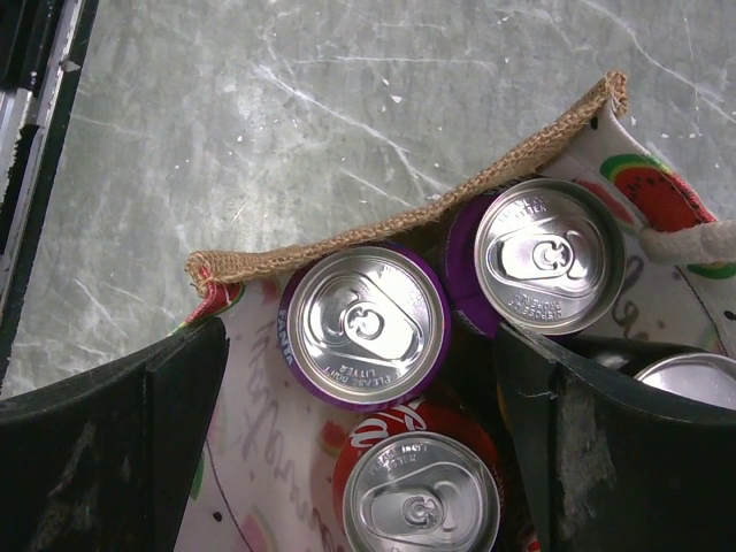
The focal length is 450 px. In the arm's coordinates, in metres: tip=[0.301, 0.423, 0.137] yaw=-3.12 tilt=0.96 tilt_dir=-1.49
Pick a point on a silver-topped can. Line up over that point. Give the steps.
Silver-topped can: pixel (363, 315)
Spot straight below the gripper: (369, 323)
Gap right in the image ≈ -0.002 m
Gap up in the image ≈ 0.003 m
Image right, in the arm's axes = (cos(yaw), sin(yaw)) = (cos(-3.12), sin(-3.12)) = (-1.000, -0.022)
Image up, in the arm's axes = (-sin(yaw), cos(yaw)) = (0.022, -1.000)
Move = gap right · image right + gap up · image up = -0.002 · (-1.000, -0.022) + 0.003 · (0.022, -1.000) = (0.002, -0.003) m
New position = tip + move = (0.301, 0.423) + (0.002, -0.003) = (0.303, 0.420) m
Length of the move = √(0.002² + (-0.003)²) = 0.004 m
Lined up before the move (within 0.02 m)? 0.004 < 0.02, so yes
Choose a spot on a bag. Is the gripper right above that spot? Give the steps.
Bag: pixel (665, 298)
Spot straight below the gripper: (369, 323)
Gap right in the image ≈ 0.102 m
Gap up in the image ≈ 0.009 m
Image right, in the arm's axes = (cos(yaw), sin(yaw)) = (cos(-3.12), sin(-3.12)) = (-1.000, -0.022)
Image up, in the arm's axes = (-sin(yaw), cos(yaw)) = (0.022, -1.000)
Move = gap right · image right + gap up · image up = 0.102 · (-1.000, -0.022) + 0.009 · (0.022, -1.000) = (-0.102, -0.011) m
New position = tip + move = (0.301, 0.423) + (-0.102, -0.011) = (0.199, 0.412) m
Length of the move = √((-0.102)² + (-0.011)²) = 0.103 m
Lined up (within 0.02 m)? 0.103 ≥ 0.02, so no
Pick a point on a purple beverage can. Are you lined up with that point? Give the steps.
Purple beverage can: pixel (535, 255)
Spot straight below the gripper: (369, 323)
Gap right in the image ≈ 0.057 m
Gap up in the image ≈ 0.024 m
Image right, in the arm's axes = (cos(yaw), sin(yaw)) = (cos(-3.12), sin(-3.12)) = (-1.000, -0.022)
Image up, in the arm's axes = (-sin(yaw), cos(yaw)) = (0.022, -1.000)
Move = gap right · image right + gap up · image up = 0.057 · (-1.000, -0.022) + 0.024 · (0.022, -1.000) = (-0.056, -0.025) m
New position = tip + move = (0.301, 0.423) + (-0.056, -0.025) = (0.245, 0.398) m
Length of the move = √((-0.056)² + (-0.025)²) = 0.061 m
Lined up (within 0.02 m)? 0.061 ≥ 0.02, so no
